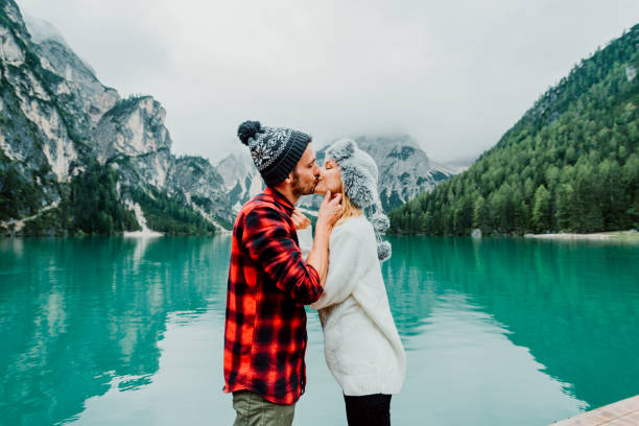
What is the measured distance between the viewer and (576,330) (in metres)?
13.9

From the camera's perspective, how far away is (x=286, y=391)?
2.24m

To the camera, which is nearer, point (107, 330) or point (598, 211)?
point (107, 330)

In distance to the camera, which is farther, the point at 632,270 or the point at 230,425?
the point at 632,270

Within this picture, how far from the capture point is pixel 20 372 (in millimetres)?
10727

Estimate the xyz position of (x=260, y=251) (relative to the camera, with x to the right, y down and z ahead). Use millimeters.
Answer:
(-326, 211, 2055)

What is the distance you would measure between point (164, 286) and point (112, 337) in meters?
12.0

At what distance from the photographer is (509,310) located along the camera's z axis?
17.3 metres

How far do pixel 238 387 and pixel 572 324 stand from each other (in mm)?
16677

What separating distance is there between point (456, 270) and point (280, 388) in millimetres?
32279

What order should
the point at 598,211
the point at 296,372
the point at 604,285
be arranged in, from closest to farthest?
the point at 296,372
the point at 604,285
the point at 598,211

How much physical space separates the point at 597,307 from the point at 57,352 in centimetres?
2213

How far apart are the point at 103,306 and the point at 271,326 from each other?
2055 cm

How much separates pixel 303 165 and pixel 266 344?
3.81 ft

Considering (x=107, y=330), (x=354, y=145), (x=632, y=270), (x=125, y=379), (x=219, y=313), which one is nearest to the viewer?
(x=354, y=145)

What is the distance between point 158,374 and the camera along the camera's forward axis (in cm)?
1068

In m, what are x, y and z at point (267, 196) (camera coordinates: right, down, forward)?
(-0.32, -0.10, 2.27)

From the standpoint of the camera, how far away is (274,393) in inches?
86.4

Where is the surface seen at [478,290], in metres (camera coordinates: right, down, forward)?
(9.67, 4.72, 22.58)

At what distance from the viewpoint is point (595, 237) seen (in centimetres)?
7462

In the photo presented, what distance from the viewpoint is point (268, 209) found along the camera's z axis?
2.14m

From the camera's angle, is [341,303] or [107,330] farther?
[107,330]

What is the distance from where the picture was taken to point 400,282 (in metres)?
26.2
